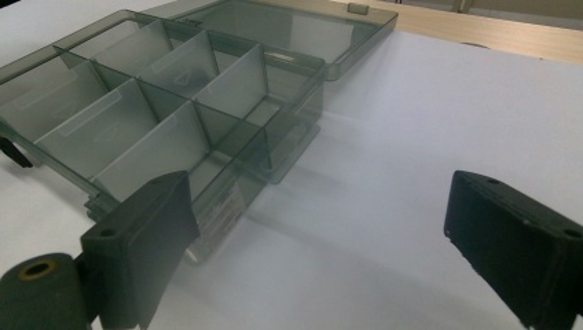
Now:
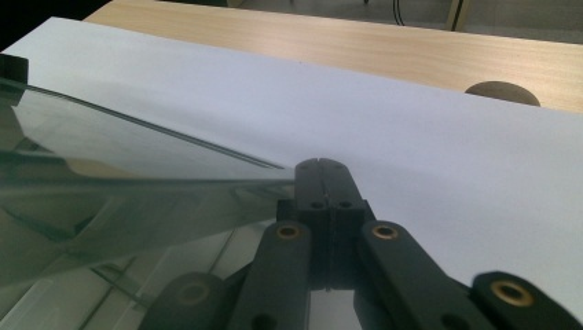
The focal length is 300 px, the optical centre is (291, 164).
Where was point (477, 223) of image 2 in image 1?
[442, 111]
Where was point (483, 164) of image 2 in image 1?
[450, 79]
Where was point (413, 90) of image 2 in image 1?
[402, 35]
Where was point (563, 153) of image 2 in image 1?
[510, 76]
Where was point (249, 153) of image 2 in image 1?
hidden
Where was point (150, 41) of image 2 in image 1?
out of view
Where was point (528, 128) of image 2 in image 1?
[487, 61]
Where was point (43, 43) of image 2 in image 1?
out of view
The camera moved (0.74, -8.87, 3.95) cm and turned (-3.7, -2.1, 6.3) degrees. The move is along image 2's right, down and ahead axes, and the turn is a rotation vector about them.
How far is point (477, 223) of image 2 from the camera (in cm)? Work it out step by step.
Match in image 1: (442, 111)
Lens distortion: small
With the camera's turn undone = (442, 111) rotated by (3.7, 2.1, -6.3) degrees = (450, 72)
Shift in y = 72 - 223 = -151 px
Pixels from centre = 72 - 164 = -92 px
Depth = (focal length * move down - pixels from centre * move ahead) / shift = (300 * (-8.87) - (-92) * 3.95) / (-151) = (-2661 - (-363.4)) / (-151) = -2297.6 / (-151) = 15.2 cm
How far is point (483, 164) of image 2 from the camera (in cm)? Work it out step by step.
Match in image 1: (450, 79)
Lens distortion: small
With the camera's turn undone = (450, 79) rotated by (3.7, 2.1, -6.3) degrees = (456, 37)
Shift in y = 37 - 164 = -127 px
Pixels from centre = 37 - 164 = -127 px
Depth = (focal length * move down - pixels from centre * move ahead) / shift = (300 * (-8.87) - (-127) * 3.95) / (-127) = (-2661 - (-501.65)) / (-127) = -2159.35 / (-127) = 17.0 cm
